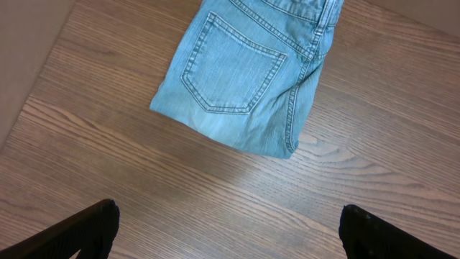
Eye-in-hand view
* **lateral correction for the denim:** 0.010 m to the right
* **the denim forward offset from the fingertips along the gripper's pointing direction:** 0.264 m
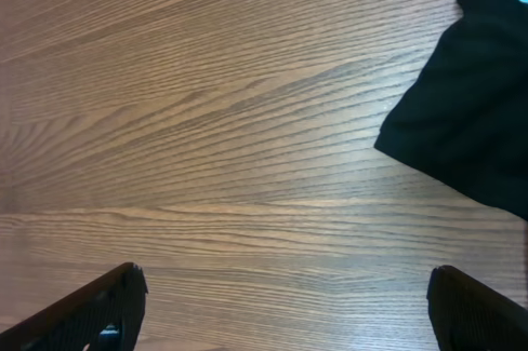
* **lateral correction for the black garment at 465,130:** 0.135 m to the right
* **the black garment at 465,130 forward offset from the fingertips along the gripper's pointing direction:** 0.177 m
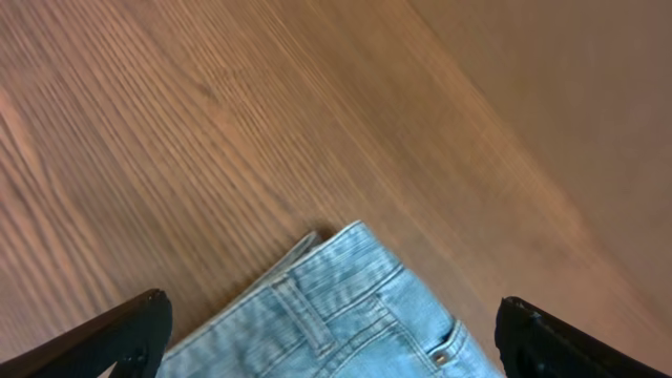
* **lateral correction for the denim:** 0.002 m to the right
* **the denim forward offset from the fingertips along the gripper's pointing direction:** 0.078 m
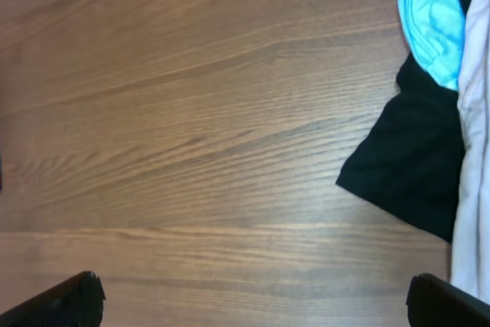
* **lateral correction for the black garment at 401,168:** 0.151 m to the right
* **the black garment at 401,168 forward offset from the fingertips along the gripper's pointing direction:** 0.238 m
